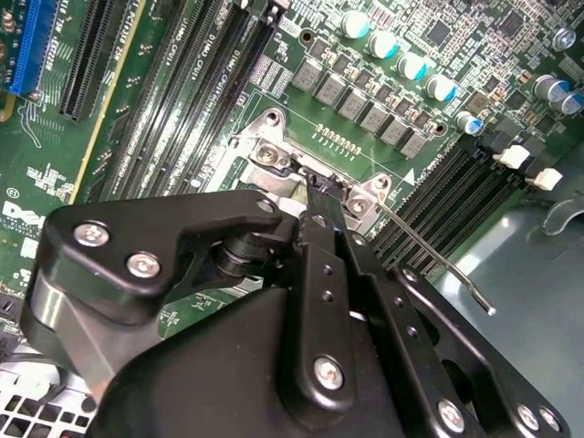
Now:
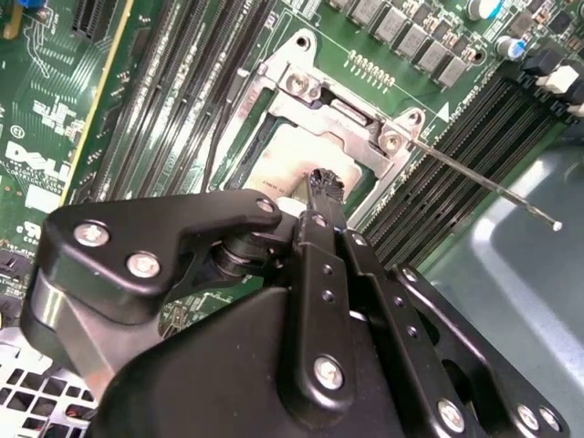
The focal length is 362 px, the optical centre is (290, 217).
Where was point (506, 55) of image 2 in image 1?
[464, 130]
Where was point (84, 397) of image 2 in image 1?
[77, 422]
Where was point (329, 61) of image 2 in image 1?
[298, 133]
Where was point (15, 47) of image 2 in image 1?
[10, 123]
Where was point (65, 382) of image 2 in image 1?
[60, 408]
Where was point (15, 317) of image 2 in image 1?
[12, 352]
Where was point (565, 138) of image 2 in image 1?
[528, 200]
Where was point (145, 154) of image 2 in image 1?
hidden
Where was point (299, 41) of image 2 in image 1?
[270, 115]
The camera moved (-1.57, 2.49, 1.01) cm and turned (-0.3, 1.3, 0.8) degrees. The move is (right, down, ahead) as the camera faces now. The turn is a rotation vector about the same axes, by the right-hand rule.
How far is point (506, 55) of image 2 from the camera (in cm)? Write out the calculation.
Match in image 1: (464, 130)
Lens distortion: small
Without the rotation = (464, 130) rotated by (0.3, -1.3, -0.8) degrees = (453, 127)
Shift in y = 127 - 55 = 72 px
Pixels from centre = 127 - 217 = -90 px
Depth = (focal length * move down - pixels from centre * move ahead) / shift = (362 * 2.49 - (-90) * 1.01) / 72 = (901.38 - (-90.9)) / 72 = 992.28 / 72 = 13.8 cm
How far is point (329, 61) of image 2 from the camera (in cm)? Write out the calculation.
Match in image 1: (298, 133)
Lens distortion: small
Without the rotation = (298, 133) rotated by (0.3, -1.3, -0.8) degrees = (289, 131)
Shift in y = 131 - 61 = 70 px
Pixels from centre = 131 - 217 = -86 px
Depth = (focal length * move down - pixels from centre * move ahead) / shift = (362 * 2.49 - (-86) * 1.01) / 70 = (901.38 - (-86.86)) / 70 = 988.24 / 70 = 14.1 cm
